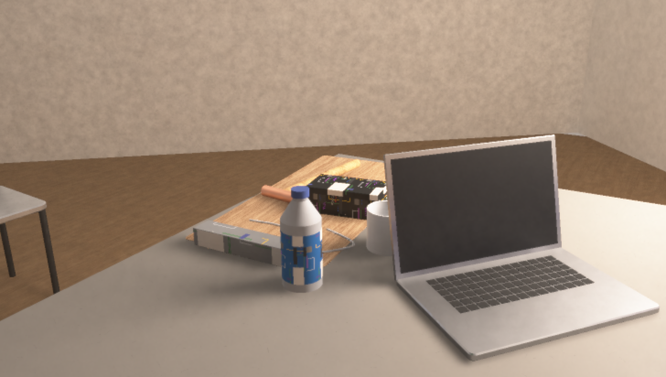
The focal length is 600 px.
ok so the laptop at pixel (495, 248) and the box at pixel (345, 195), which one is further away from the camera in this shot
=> the box
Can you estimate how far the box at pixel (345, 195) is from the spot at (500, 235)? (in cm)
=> 35.9cm
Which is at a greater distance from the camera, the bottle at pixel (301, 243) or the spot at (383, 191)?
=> the spot at (383, 191)
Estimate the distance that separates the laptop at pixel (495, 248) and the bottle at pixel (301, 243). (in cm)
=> 36.5cm
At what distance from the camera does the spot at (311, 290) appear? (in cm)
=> 101.4cm
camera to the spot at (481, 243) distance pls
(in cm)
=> 107.8cm
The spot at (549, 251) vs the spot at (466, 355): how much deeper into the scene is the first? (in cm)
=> 29.1cm
